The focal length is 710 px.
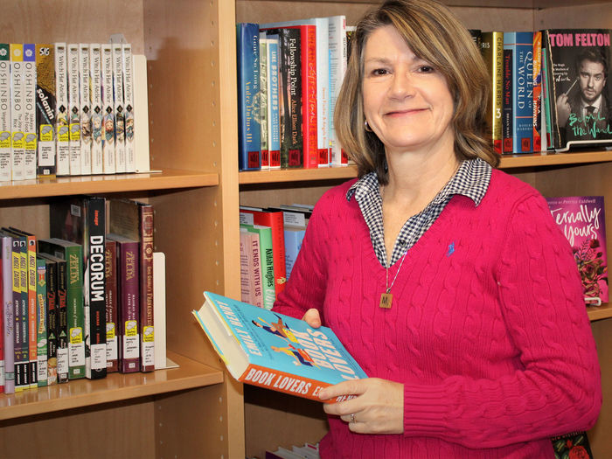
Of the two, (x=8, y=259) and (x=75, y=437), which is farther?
(x=75, y=437)

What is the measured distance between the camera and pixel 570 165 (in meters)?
2.03

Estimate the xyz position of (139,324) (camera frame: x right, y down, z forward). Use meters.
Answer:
(-0.33, 0.19, 1.39)

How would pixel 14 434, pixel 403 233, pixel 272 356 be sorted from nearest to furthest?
pixel 272 356
pixel 403 233
pixel 14 434

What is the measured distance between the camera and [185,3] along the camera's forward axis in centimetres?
140

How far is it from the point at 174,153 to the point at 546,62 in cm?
95

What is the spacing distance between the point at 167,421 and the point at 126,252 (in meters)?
0.52

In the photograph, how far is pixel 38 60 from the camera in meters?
1.31

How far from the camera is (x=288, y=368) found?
1038 millimetres

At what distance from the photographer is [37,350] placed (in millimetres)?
1300

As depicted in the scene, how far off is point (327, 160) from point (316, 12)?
1.66 feet

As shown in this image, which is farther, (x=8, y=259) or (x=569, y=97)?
(x=569, y=97)

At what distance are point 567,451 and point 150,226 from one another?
4.25 feet

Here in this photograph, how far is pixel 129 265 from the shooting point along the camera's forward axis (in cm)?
136

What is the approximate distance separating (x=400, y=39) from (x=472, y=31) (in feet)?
1.67

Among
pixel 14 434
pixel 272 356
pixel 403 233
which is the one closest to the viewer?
pixel 272 356

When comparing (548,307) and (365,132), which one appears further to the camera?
(365,132)

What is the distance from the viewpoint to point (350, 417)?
1145 millimetres

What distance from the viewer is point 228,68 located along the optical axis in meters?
1.30

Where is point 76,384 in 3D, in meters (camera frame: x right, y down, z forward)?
(-0.43, 0.29, 1.33)

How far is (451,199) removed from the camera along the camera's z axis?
3.99ft

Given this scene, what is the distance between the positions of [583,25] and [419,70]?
0.94 m

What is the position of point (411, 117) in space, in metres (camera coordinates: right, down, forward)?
(0.18, -0.19, 1.23)
